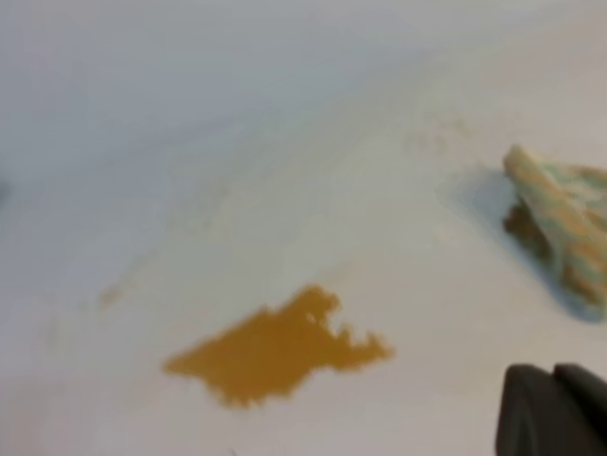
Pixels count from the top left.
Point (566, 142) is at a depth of 43.7 cm.
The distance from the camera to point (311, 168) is 53.4 cm.
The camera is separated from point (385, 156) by 50.5 cm.
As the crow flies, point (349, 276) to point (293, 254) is 5.6 cm.
